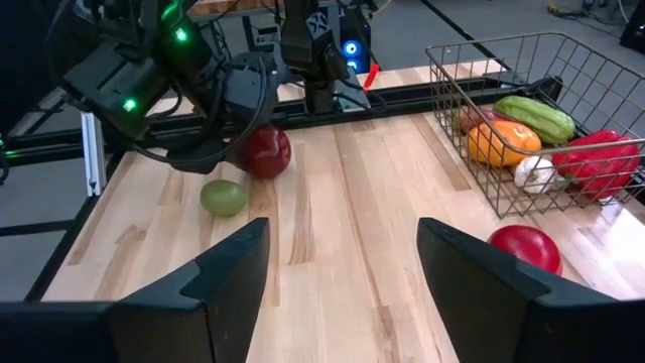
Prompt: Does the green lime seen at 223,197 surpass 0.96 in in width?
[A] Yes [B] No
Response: [A] Yes

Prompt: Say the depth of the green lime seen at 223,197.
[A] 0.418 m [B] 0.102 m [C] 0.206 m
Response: [A] 0.418 m

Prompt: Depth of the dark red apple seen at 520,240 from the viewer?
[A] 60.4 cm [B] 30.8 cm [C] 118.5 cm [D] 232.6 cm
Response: [B] 30.8 cm

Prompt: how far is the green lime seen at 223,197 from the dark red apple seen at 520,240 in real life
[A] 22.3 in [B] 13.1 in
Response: [B] 13.1 in

